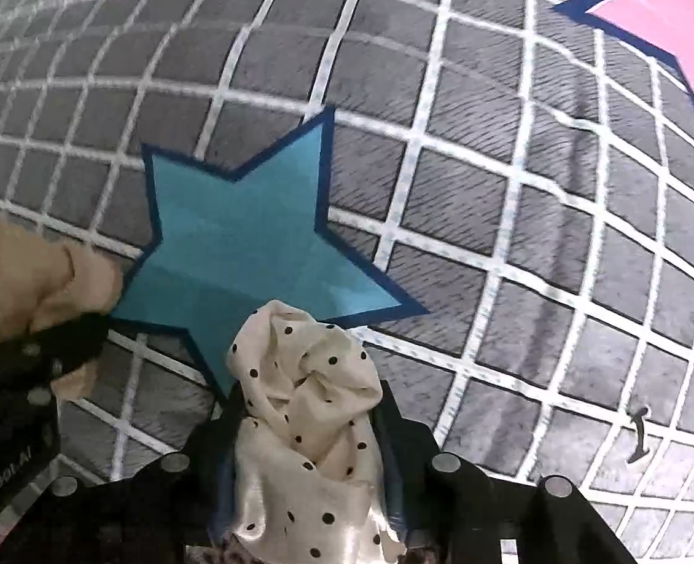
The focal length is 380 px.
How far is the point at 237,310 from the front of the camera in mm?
129

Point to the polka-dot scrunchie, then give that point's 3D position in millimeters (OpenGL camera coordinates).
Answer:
[314,427], at (-9, -41, -102)

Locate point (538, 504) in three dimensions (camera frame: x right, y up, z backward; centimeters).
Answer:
(4.6, -5.1, -6.9)

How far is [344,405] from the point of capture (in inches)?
4.16

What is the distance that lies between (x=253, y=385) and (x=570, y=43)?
0.19m

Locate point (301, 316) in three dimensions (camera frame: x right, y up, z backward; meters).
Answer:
(-0.015, -0.011, -0.122)

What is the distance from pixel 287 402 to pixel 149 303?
0.07 meters

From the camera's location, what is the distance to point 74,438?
130mm

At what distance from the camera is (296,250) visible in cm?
12.9

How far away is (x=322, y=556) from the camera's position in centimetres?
7.6

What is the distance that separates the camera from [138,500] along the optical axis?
0.205ft

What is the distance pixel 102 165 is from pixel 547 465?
220mm

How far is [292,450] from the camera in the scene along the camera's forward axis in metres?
0.09

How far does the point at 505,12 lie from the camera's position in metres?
0.13

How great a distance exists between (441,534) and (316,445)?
0.04m
